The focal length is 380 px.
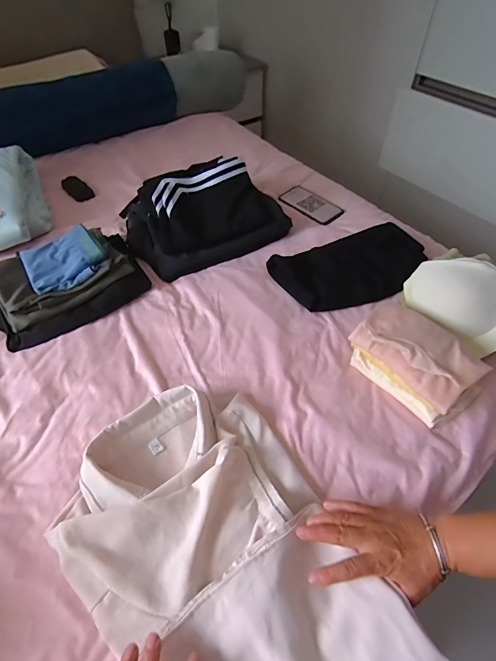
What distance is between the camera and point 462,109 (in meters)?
1.189

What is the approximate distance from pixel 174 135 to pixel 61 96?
0.352m

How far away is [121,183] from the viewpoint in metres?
1.028

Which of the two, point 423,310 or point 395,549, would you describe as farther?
point 423,310

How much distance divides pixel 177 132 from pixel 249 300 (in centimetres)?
79.8

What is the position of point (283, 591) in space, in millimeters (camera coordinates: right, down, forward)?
(38, 281, 410)

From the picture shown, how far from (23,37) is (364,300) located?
152.4 cm

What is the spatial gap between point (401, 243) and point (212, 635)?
725mm

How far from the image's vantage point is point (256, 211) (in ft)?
2.570

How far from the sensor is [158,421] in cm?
57.2

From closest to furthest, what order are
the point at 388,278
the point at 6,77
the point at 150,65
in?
the point at 388,278
the point at 150,65
the point at 6,77

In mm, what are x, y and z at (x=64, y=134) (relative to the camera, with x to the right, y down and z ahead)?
(-585, -627, 1219)

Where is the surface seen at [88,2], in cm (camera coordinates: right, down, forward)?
(-59.3, -121.7, 141.7)

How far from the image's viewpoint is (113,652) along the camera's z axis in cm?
40.7

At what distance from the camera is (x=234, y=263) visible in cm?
82.4

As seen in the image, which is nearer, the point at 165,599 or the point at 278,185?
the point at 165,599

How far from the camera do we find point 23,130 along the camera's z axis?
1155 millimetres

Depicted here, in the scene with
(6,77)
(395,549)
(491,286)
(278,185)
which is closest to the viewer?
(395,549)

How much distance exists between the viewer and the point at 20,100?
1123mm

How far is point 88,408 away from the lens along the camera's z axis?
585mm

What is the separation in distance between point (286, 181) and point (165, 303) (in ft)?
1.698

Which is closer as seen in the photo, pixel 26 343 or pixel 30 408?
pixel 30 408

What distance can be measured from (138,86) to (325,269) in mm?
951
